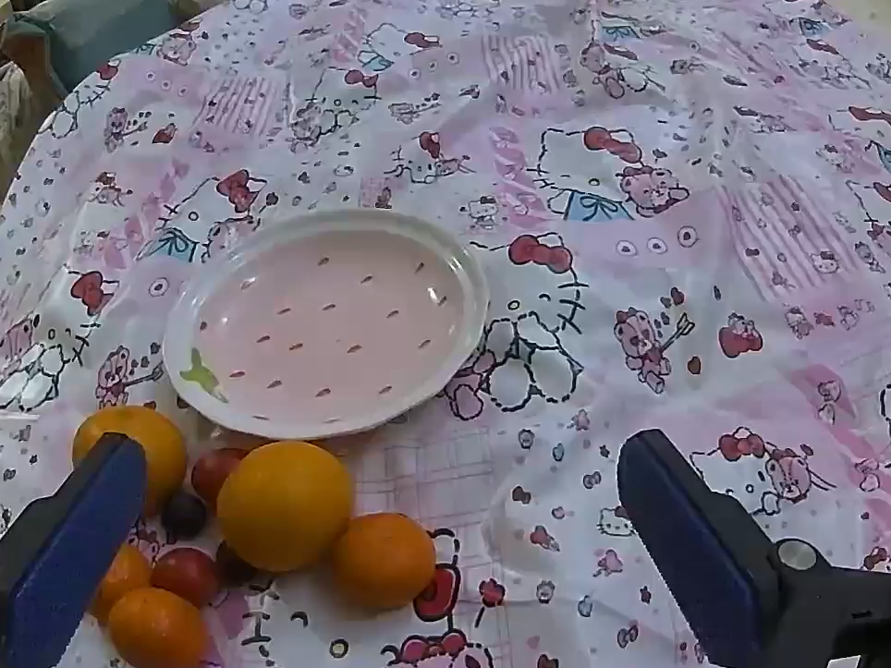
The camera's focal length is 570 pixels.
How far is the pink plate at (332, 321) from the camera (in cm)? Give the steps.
True size ≈ 19.6 cm
Edge pixels: (163, 351), (486, 297)
Apparent size = √((486 − 163)² + (351 − 297)²) = 327 px
Depth = focal length × true size ÷ apparent size = 570 × 19.6 ÷ 327 = 34.2 cm
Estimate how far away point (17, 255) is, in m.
0.47
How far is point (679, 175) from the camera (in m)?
0.39
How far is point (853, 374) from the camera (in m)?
0.24
